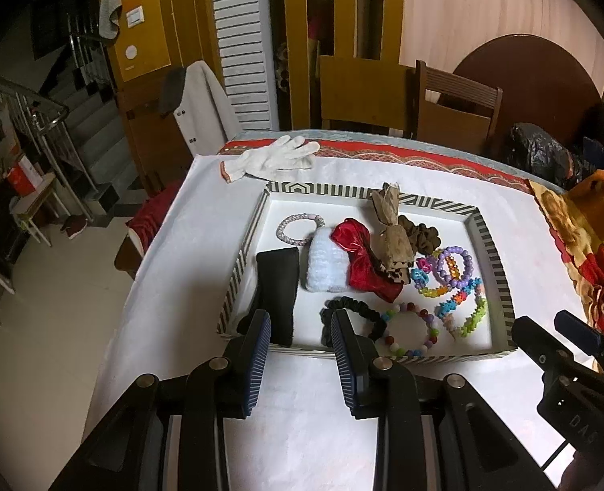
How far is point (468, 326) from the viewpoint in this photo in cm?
23.3

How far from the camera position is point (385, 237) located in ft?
0.905

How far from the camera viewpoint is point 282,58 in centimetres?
86.8

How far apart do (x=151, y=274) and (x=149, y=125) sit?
0.804 m

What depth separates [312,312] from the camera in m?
0.259

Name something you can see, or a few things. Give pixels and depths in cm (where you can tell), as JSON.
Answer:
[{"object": "black fabric band", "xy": [278, 289]}, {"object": "white glove", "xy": [269, 159], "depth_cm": 43.5}, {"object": "pale lilac hair tie", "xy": [295, 229]}]

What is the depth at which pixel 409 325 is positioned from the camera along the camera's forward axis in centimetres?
24.4

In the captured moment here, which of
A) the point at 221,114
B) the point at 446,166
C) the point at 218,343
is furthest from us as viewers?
the point at 221,114

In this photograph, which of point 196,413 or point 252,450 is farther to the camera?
point 252,450

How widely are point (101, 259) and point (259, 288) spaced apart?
169.0 centimetres

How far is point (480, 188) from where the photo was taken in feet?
1.318

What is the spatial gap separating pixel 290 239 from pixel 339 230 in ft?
0.233

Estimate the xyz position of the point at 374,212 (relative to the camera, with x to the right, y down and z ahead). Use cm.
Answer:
(10.6, -4.8, 34.8)

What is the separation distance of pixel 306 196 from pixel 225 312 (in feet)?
0.670

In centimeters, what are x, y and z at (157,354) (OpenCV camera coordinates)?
(-16.6, 12.4, 22.8)

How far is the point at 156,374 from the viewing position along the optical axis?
0.699 ft

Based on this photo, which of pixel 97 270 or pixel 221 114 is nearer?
pixel 221 114

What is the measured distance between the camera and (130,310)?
0.263m
